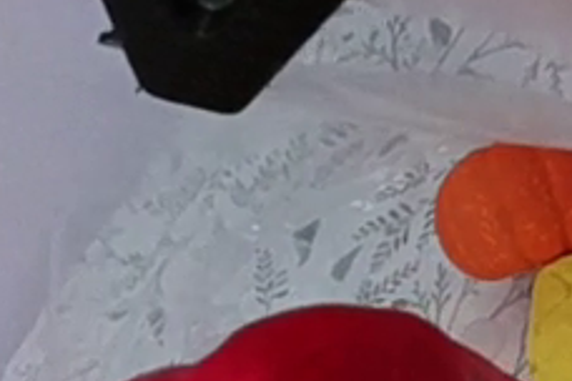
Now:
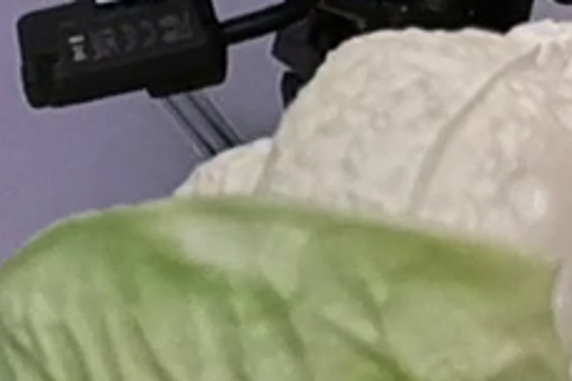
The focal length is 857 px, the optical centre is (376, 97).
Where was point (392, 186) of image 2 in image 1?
moved
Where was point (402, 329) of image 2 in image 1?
moved
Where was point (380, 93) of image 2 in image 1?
moved
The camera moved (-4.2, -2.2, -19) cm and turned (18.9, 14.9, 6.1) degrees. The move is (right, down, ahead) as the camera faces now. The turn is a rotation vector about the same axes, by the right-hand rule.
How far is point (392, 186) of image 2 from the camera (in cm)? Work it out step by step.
In image 1: it moved, so can't triangulate
Estimated depth ≈ 7.7 cm
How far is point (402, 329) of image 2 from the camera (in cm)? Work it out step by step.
In image 1: it moved, so can't triangulate
Estimated depth ≈ 6.3 cm
